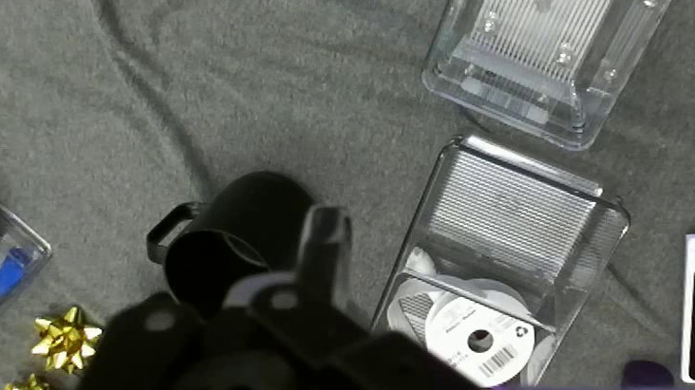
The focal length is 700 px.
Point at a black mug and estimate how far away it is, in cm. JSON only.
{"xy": [236, 241], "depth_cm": 45.4}
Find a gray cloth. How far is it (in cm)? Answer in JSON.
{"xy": [157, 18], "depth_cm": 51.5}
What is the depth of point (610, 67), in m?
0.431
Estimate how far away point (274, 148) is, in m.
0.541
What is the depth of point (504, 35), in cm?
43.7
